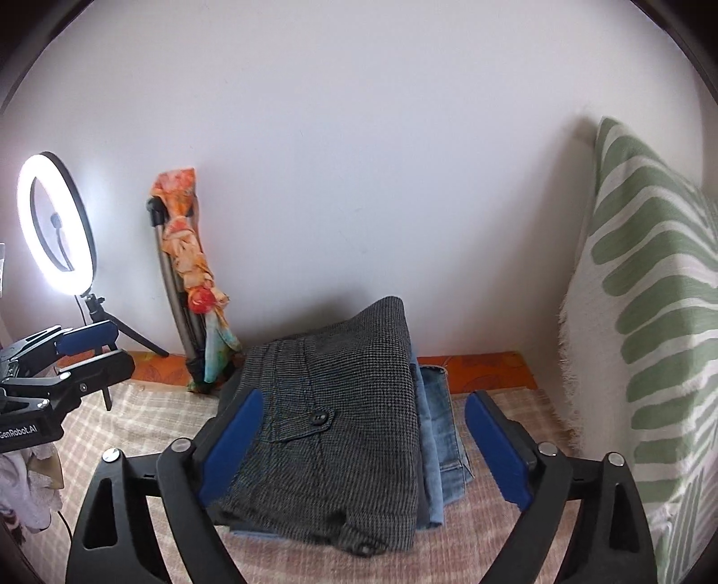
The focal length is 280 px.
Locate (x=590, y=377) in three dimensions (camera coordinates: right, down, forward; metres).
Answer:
(0.288, 0.084, 0.253)

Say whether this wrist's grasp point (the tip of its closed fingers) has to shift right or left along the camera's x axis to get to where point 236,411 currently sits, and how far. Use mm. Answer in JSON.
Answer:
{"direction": "left", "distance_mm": 48}

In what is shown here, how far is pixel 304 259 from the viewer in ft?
1.138

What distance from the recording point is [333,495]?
0.168m

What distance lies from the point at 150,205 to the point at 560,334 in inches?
22.27

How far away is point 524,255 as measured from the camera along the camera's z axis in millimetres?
338

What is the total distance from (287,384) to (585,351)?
364 mm

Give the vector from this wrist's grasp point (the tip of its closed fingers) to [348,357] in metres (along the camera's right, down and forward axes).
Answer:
(-0.014, 0.008, 0.135)

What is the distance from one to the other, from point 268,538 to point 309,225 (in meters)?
0.362

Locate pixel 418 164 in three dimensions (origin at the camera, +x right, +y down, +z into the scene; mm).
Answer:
(64, -166, 277)

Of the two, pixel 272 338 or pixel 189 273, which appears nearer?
pixel 189 273

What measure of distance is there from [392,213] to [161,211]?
28.2 centimetres

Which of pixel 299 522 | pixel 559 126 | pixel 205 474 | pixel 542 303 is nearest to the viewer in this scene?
pixel 205 474

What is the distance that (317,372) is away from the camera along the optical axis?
0.277 metres

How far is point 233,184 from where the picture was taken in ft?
0.937

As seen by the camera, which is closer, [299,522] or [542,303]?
[299,522]

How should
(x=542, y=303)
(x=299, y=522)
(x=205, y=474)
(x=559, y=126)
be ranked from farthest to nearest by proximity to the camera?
(x=542, y=303) → (x=559, y=126) → (x=299, y=522) → (x=205, y=474)

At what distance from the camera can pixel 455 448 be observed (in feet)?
0.940

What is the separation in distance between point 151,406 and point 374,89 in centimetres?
54.8

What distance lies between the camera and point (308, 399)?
260mm

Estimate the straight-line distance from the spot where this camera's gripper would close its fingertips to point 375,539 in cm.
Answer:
11.7

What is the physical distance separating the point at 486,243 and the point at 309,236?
0.228m

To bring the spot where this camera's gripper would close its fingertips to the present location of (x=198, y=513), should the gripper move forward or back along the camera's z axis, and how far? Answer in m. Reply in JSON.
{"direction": "back", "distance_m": 0.084}

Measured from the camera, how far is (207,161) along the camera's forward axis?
265mm

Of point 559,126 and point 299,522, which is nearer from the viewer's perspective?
point 299,522

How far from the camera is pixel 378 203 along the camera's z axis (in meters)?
0.306

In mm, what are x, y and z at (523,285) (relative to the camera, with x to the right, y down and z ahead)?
(242, -38, 365)
